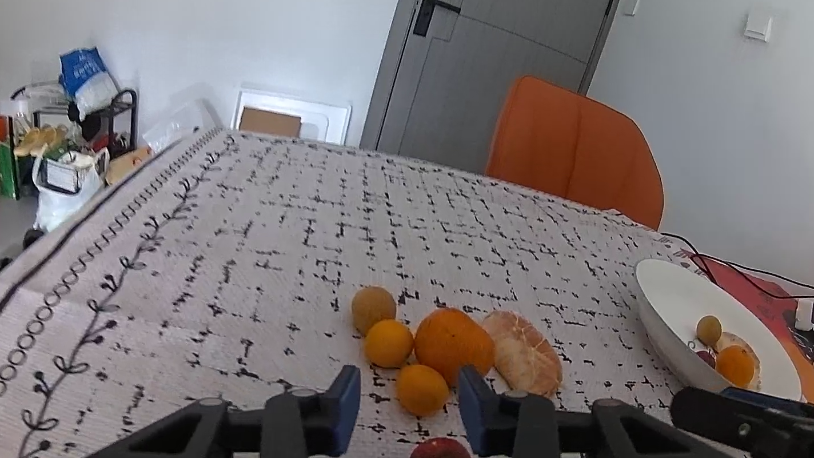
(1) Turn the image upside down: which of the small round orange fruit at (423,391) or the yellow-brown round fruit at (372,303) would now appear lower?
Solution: the yellow-brown round fruit
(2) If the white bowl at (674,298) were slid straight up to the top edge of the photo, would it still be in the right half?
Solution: yes
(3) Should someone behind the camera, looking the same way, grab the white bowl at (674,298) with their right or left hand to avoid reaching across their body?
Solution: right
